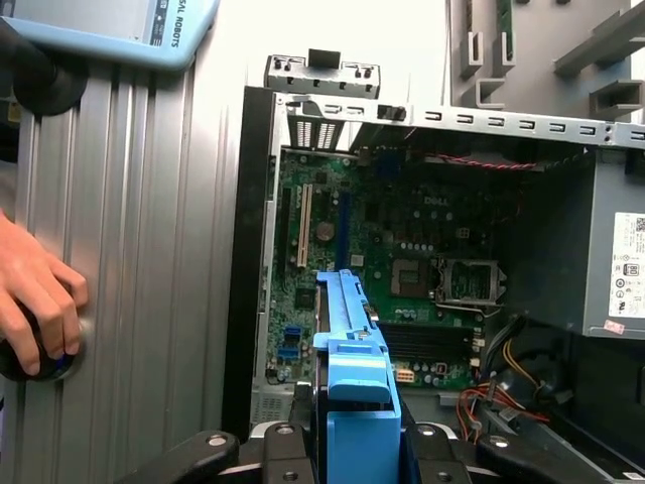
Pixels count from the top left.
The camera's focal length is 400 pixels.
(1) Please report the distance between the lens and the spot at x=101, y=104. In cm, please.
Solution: 43.0 cm
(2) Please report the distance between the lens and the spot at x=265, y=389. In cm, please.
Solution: 42.4 cm
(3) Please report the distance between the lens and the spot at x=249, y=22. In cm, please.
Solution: 42.9 cm
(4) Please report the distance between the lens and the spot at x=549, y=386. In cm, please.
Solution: 44.3 cm
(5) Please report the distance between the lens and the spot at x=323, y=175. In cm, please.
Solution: 42.2 cm
